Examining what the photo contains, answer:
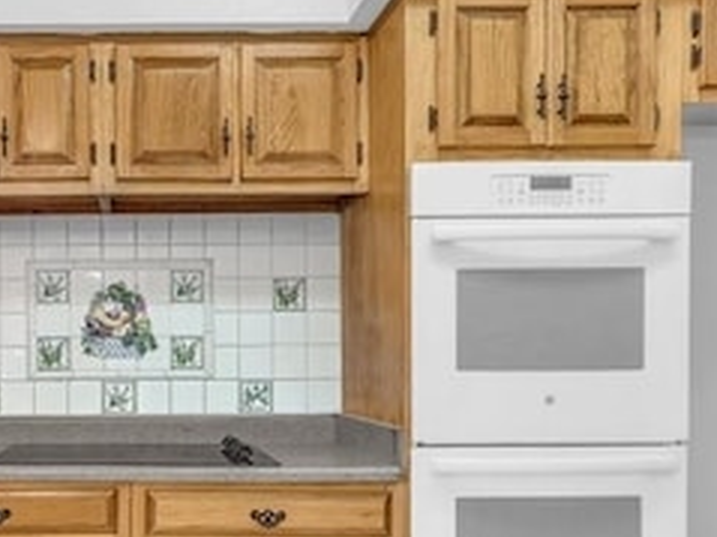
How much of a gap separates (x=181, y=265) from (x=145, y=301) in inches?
6.5

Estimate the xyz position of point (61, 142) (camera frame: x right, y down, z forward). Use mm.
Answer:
(-832, -361, 2192)

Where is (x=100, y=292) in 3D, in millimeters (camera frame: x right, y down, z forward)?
(-832, 70, 2510)

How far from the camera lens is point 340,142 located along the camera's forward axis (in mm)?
2413

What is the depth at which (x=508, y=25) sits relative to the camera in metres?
2.24

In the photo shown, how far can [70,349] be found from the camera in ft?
8.06

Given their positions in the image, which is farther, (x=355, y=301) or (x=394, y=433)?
(x=355, y=301)

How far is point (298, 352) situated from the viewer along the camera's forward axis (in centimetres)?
265

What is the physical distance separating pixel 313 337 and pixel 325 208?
1.36ft

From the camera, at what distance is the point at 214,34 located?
234 centimetres

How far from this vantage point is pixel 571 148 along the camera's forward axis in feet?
7.37

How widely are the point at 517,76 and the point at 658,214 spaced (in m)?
0.47

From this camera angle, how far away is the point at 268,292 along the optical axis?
265 cm

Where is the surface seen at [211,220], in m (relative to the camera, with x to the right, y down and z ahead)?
(-0.49, -0.16, 2.64)

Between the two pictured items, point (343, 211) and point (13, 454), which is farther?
point (343, 211)

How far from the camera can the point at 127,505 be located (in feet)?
6.26

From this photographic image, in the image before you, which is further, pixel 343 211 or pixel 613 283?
pixel 343 211

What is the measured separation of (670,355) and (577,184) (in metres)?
0.47

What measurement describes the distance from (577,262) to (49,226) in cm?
152

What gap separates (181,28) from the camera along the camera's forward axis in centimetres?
229

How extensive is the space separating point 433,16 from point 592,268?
0.72 m
